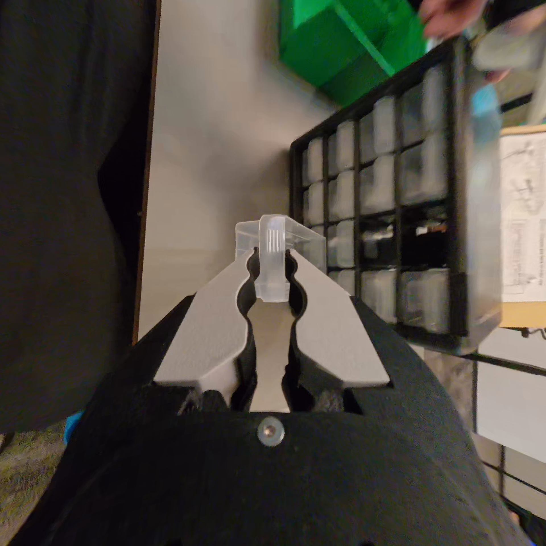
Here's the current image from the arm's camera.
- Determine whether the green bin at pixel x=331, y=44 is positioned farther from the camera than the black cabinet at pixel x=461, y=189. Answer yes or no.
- yes
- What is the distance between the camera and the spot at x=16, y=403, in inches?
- about 8.0 in
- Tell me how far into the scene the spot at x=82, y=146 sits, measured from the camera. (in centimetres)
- about 20.9 cm
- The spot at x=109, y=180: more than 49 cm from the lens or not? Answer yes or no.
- no
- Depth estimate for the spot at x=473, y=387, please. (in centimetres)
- about 369.1 cm
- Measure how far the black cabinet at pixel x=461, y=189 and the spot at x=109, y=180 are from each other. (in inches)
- about 12.4 in
